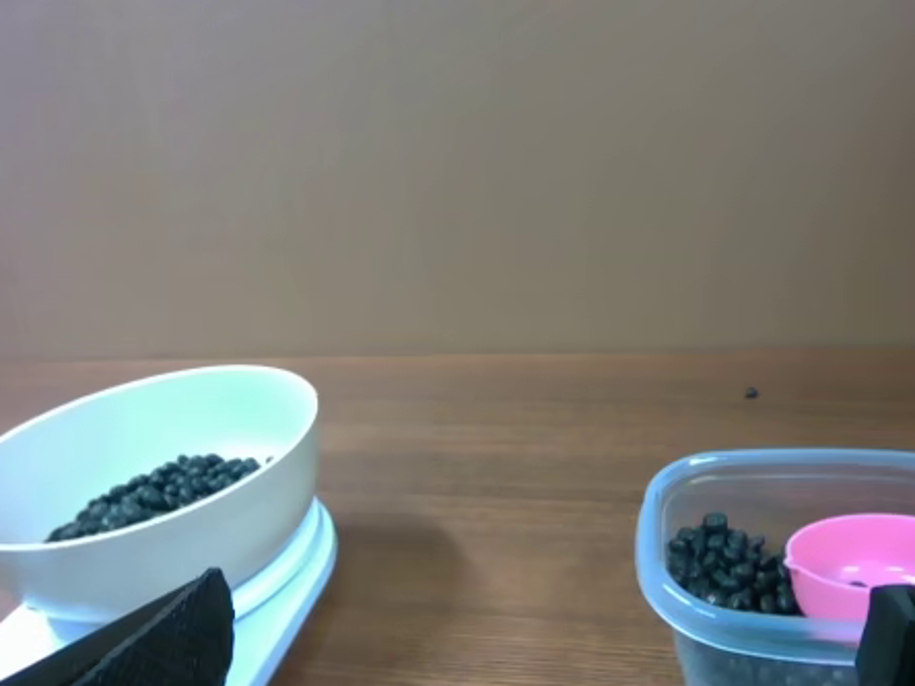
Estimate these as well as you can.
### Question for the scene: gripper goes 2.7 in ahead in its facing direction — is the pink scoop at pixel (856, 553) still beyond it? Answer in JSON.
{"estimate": true}

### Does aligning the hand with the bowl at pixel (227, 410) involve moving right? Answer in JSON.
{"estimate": false}

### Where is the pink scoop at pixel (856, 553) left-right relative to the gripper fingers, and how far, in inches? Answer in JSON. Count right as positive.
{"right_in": 5.3}

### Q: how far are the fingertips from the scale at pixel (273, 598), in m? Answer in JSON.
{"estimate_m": 0.287}

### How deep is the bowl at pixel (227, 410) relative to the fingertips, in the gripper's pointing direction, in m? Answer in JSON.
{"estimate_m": 0.284}

